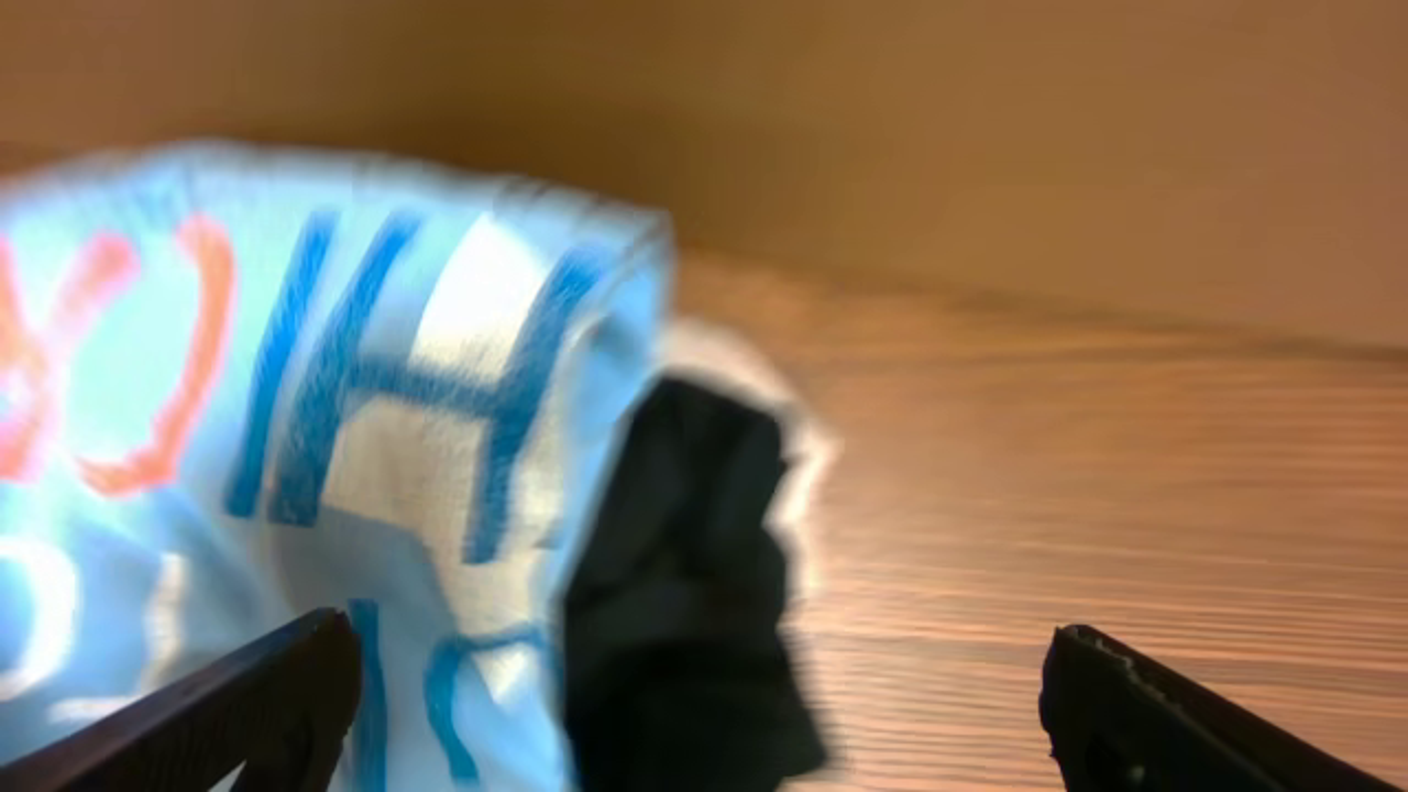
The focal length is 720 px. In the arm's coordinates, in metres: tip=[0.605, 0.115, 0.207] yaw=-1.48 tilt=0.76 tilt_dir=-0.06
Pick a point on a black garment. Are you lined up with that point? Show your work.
Black garment: at (687, 711)
Where the gripper would land if lowered vertically: (650, 631)
Gap right in the image: about 0.010 m
Gap up in the image: about -0.019 m
Image right, in the arm's axes = (cos(yaw), sin(yaw)) = (cos(-1.48), sin(-1.48)) = (0.091, -0.996)
Image up, in the arm's axes = (-sin(yaw), cos(yaw)) = (0.996, 0.091)
Move = gap right * image right + gap up * image up = 0.010 * (0.091, -0.996) + (-0.019) * (0.996, 0.091) = (-0.018, -0.012) m
New position = tip + move = (0.605, 0.115) + (-0.018, -0.012) = (0.587, 0.103) m
Distance to move = sqrt((-0.018)^2 + (-0.012)^2) = 0.022 m
Lined up (within 0.02 m)? 0.022 >= 0.02, so no
